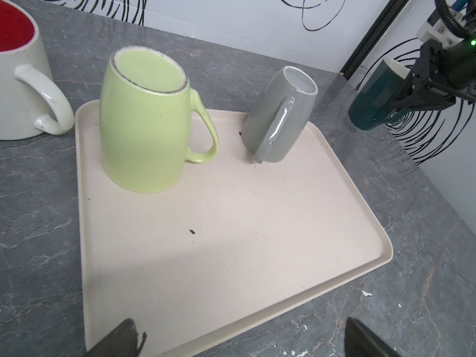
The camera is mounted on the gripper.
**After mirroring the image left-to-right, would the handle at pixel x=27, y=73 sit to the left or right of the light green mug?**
right

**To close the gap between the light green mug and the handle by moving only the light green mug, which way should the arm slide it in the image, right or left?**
left

